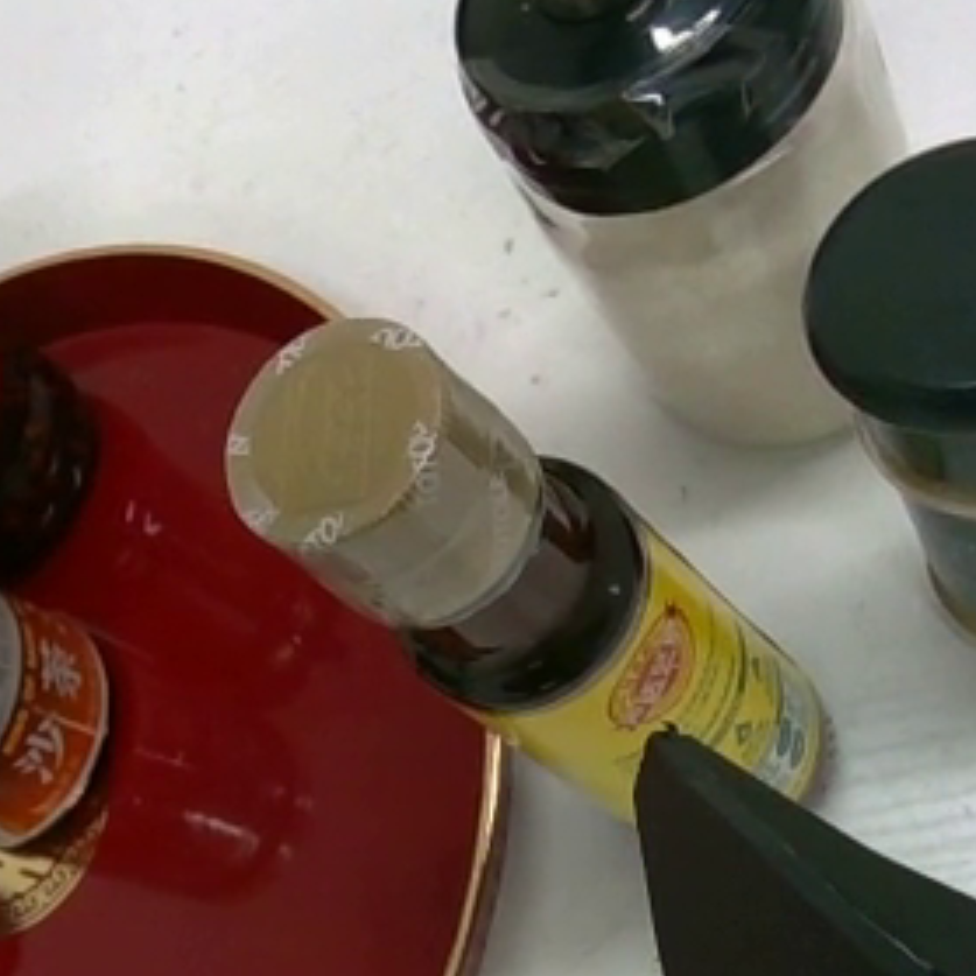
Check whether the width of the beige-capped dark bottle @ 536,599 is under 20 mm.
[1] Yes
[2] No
[2]
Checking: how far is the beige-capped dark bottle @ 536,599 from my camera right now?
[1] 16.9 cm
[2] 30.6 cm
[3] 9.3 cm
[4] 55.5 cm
[1]
